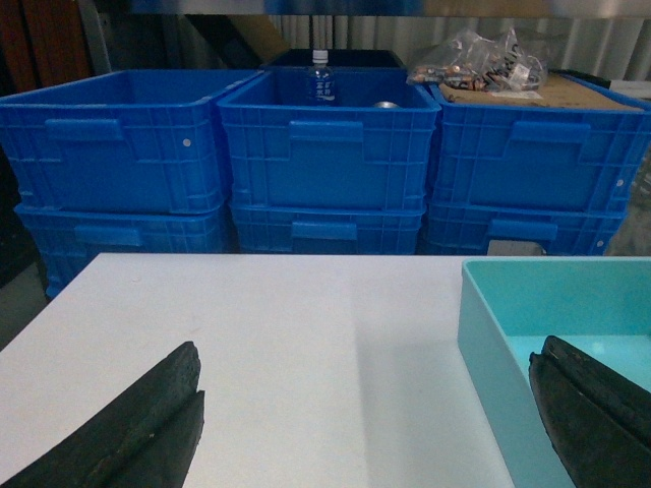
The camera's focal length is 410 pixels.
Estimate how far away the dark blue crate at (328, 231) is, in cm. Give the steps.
Real size ≈ 29.3 cm
Endpoints: (237, 229), (417, 234)
Size in the image = √((417 - 237)² + (234 - 229)²) = 180 px
Distance = focal length · real size / size in the image = 410 · 29.3 / 180 = 66.7 cm
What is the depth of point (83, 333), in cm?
47.4
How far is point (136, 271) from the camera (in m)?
0.58
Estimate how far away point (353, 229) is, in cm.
64.9
